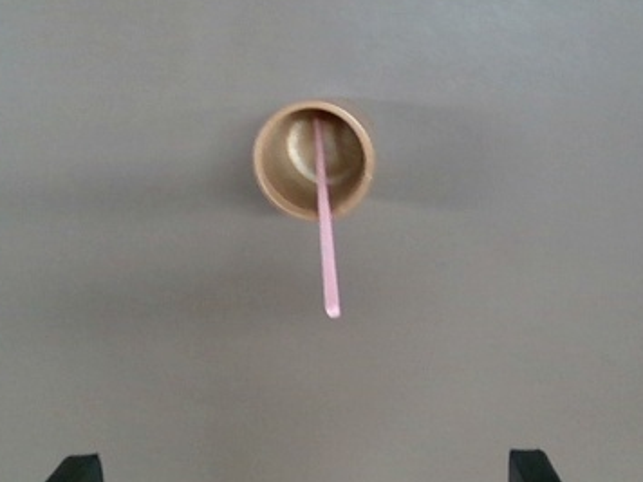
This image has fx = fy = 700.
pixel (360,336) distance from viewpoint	24.7 inches
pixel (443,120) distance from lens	22.6 inches
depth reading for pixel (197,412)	25.8 inches
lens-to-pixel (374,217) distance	23.6 inches
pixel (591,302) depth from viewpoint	23.7 inches
